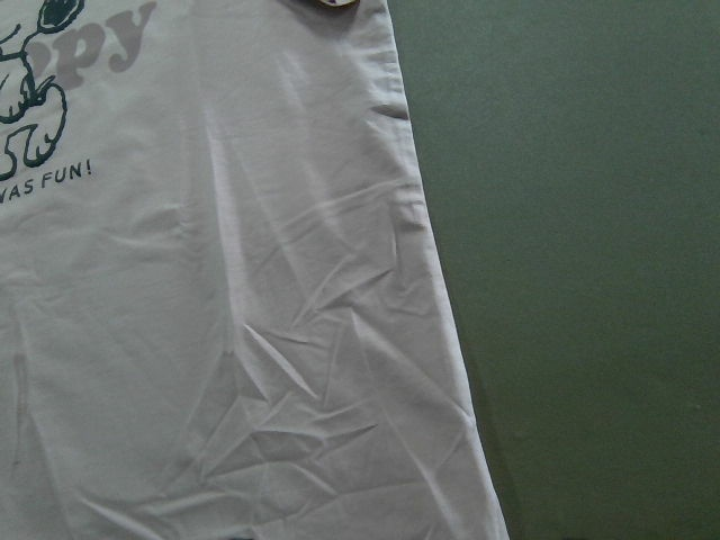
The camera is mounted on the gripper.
**How far into the scene is pixel (635, 104), counting from the camera (inches)?**
10 in.

**So how far away from us is pixel (318, 440) in this picture (inches)?**
Its depth is about 10 in.

**the depth at pixel (380, 437) (inches)?**
9 in.

**how much deeper in the frame is pixel (343, 59) than pixel (606, 479)
Give it in inches.**
Depth difference is 3 in.

**Please report the distance between the lens and pixel (86, 386). Give it in inches.**
That's 11 in.

**What's the 3D distance pixel (380, 437) to pixel (606, 479) (inches)?**
It's about 4 in.

**i need the depth for pixel (23, 353)
Give it in inches.**
11 in or so.

